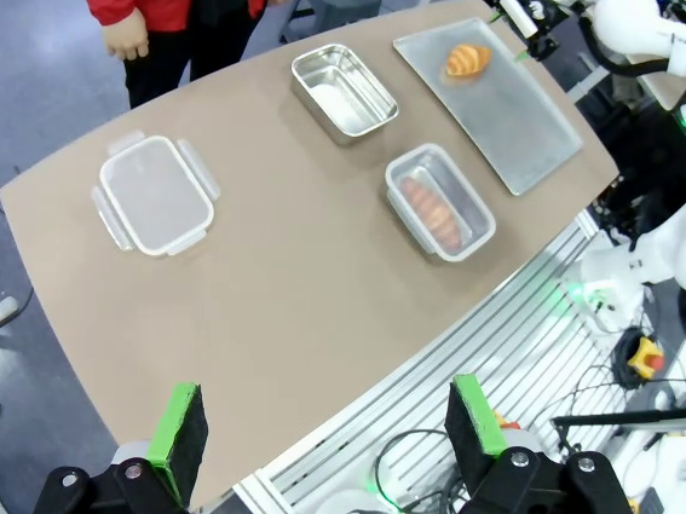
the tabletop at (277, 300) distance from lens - 0.639 metres
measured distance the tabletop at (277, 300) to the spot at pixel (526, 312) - 0.579 metres
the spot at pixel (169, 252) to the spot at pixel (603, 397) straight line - 1.009 metres
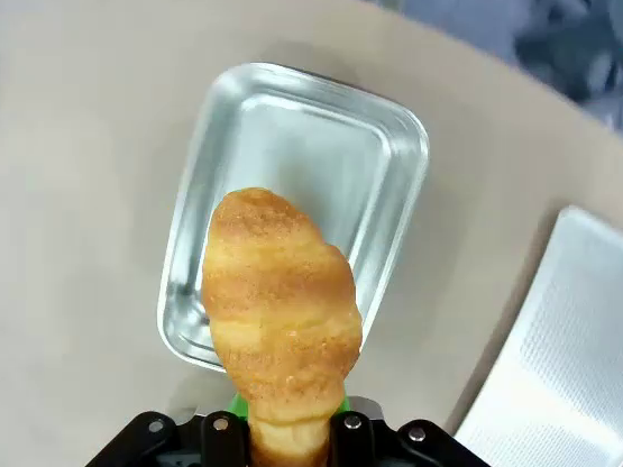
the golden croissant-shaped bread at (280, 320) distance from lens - 0.101 metres
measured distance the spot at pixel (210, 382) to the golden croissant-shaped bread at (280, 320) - 0.240 metres
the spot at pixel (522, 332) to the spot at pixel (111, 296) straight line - 0.339 metres
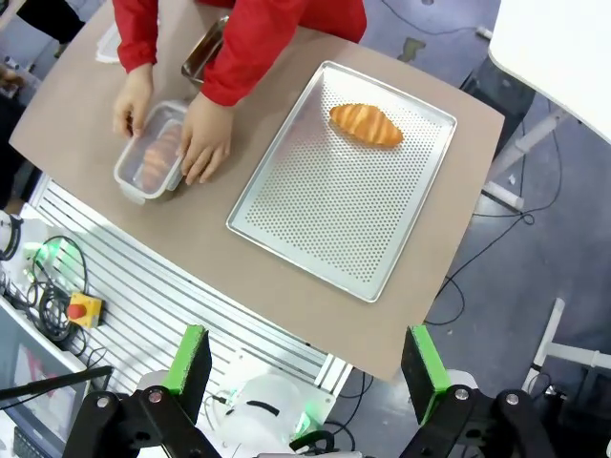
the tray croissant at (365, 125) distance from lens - 0.607 metres
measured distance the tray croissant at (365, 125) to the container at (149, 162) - 0.429 metres
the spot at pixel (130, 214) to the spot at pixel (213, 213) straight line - 0.190 metres
